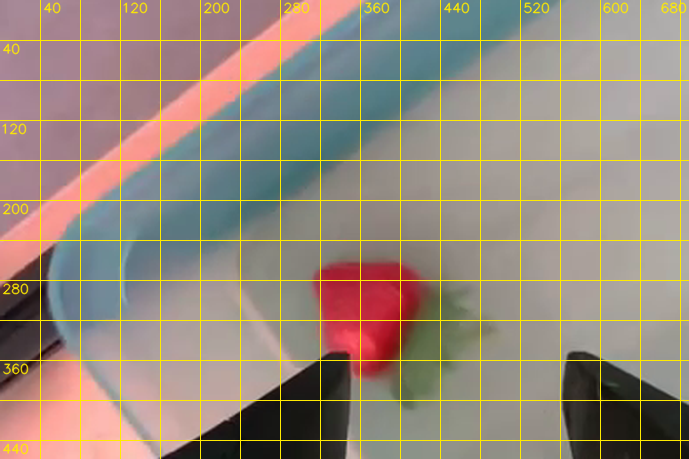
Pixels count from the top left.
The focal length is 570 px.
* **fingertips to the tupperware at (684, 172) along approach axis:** 6.9 cm
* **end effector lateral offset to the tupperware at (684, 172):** 7.0 cm to the right
